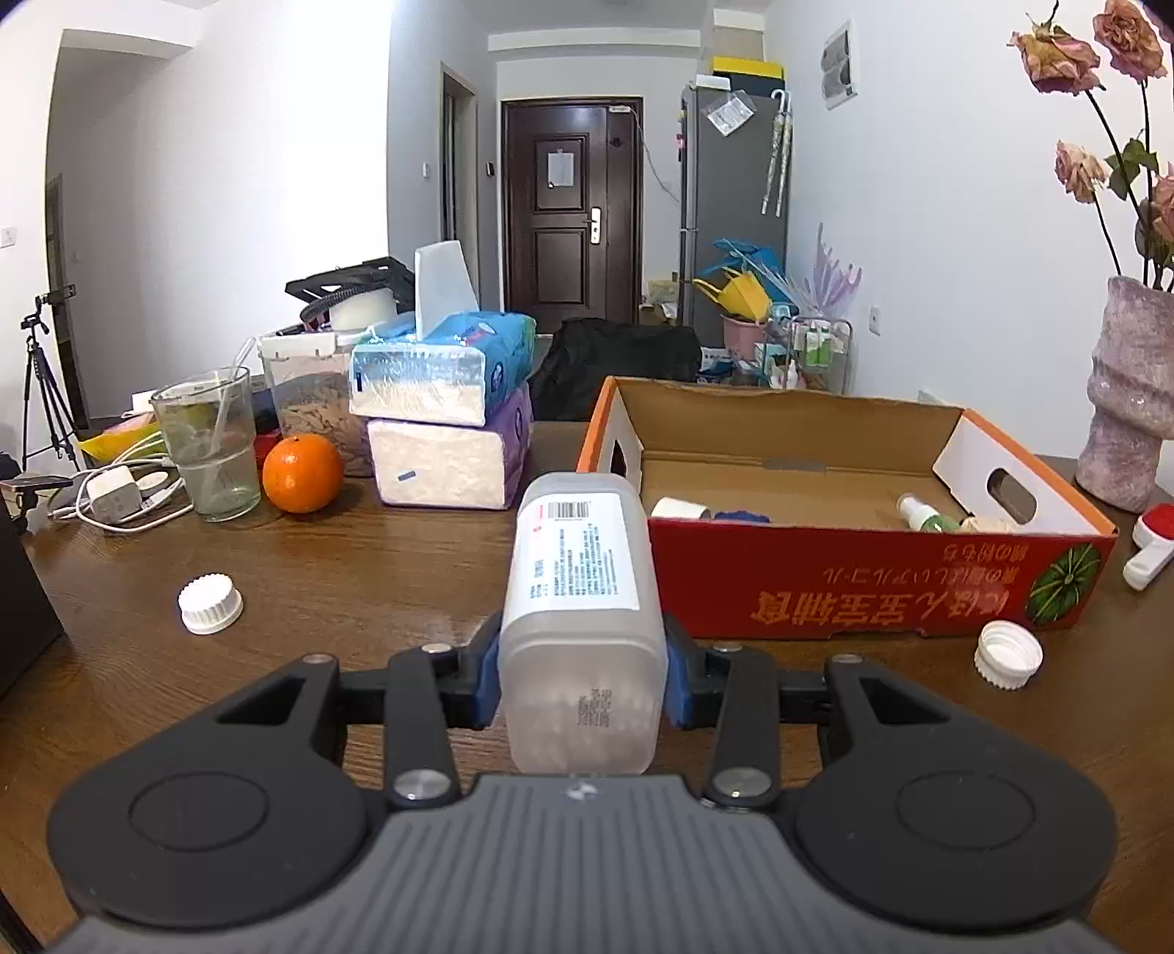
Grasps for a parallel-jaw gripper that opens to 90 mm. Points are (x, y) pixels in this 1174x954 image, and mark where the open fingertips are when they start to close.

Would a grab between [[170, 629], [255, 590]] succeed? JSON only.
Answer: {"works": true}

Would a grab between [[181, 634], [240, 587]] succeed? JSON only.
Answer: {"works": true}

